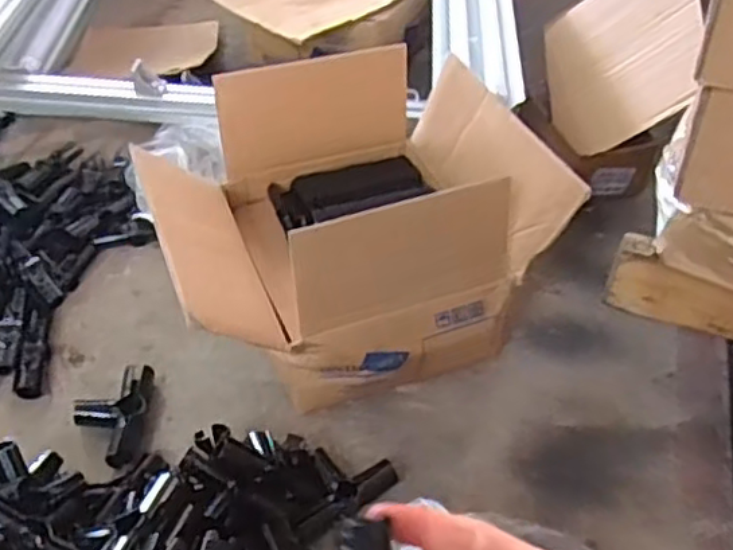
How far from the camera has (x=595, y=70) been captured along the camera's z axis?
133.3 cm

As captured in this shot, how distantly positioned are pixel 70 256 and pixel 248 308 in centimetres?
37.7

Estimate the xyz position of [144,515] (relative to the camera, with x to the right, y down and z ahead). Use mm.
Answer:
(-205, 223, 711)

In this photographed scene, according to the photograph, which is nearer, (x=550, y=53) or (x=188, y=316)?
(x=188, y=316)

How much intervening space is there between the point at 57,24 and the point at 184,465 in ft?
3.411

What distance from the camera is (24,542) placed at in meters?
0.707

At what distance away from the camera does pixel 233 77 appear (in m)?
1.048

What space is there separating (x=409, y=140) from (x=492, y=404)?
1.342 ft

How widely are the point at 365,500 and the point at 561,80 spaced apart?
0.854 metres

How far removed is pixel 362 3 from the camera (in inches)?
59.15

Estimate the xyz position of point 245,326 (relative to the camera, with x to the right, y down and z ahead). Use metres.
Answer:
(-0.133, 0.058, 0.861)

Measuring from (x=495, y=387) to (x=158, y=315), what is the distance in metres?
0.463

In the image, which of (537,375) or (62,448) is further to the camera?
(537,375)

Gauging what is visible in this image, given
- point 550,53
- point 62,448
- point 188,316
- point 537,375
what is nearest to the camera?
point 188,316

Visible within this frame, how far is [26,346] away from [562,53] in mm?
985

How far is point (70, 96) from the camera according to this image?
124.9 centimetres

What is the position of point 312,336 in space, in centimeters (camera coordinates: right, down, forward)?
(-6.2, 7.2, 89.3)

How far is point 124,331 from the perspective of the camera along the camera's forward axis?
1.062 m

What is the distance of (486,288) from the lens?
0.974m

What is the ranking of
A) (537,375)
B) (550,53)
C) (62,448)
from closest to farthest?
(62,448) → (537,375) → (550,53)

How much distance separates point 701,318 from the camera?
1.024m

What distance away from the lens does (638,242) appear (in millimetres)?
1013

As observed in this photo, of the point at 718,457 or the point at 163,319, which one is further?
the point at 163,319
